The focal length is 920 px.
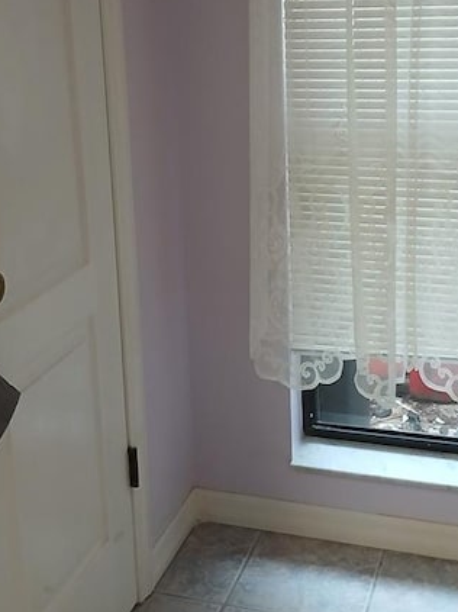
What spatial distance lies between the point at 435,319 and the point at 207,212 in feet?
1.97

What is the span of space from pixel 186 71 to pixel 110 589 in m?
1.18

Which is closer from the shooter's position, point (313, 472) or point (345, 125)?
point (345, 125)

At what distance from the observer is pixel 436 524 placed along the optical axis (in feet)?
7.65

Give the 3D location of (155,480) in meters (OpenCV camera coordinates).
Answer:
(-0.17, 0.41, 2.25)

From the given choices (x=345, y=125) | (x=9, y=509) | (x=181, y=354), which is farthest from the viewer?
(x=181, y=354)

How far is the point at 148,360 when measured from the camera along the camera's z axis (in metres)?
2.16

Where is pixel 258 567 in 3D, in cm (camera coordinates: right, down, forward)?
(7, 63, 234)

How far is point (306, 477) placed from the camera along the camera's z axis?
2409 mm

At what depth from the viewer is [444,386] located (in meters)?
2.17

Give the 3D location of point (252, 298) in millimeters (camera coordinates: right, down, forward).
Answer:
(57, -21, 2218)

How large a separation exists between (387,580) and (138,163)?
115cm

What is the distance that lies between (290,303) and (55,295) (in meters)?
0.66

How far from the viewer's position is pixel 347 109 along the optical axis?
6.54ft

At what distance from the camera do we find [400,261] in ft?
6.78

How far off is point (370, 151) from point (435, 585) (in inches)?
40.5

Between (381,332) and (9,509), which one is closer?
(9,509)

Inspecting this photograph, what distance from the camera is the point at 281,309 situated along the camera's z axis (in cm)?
220

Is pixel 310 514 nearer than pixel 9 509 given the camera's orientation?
No

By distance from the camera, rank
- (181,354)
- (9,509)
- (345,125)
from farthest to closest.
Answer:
1. (181,354)
2. (345,125)
3. (9,509)

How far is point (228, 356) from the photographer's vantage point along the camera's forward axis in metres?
2.38

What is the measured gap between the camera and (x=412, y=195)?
6.56 ft

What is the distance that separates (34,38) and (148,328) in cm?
78
